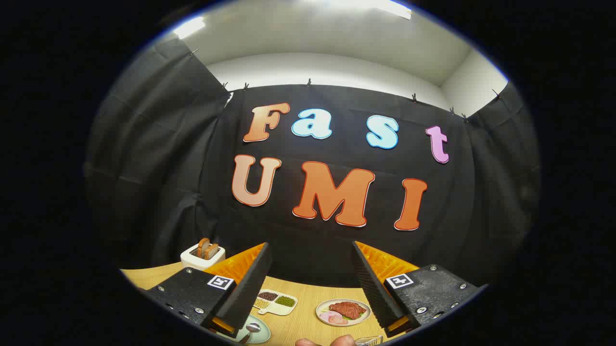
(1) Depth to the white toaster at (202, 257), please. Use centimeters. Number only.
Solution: 40.2
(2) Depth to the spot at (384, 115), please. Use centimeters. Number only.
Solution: 85.9
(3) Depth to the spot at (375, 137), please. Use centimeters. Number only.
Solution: 82.9
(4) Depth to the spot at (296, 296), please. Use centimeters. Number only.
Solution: 49.5
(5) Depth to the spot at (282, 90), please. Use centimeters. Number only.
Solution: 103.7
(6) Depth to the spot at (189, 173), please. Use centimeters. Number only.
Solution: 81.6
